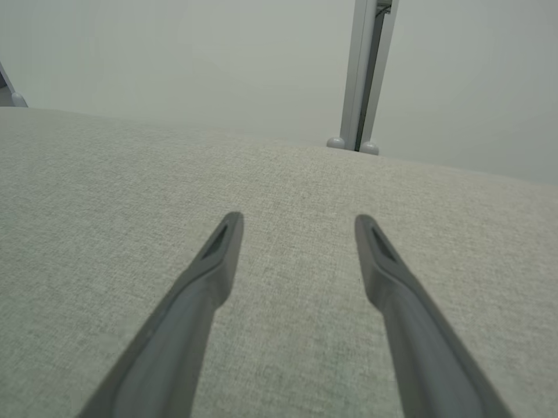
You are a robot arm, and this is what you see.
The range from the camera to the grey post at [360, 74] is 0.50 m.
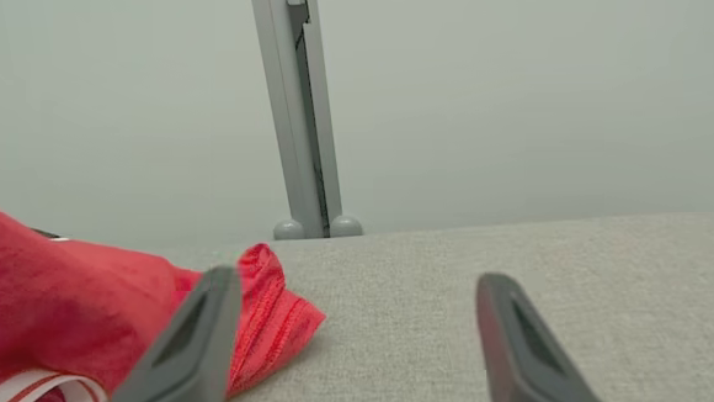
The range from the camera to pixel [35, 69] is 0.68 m.
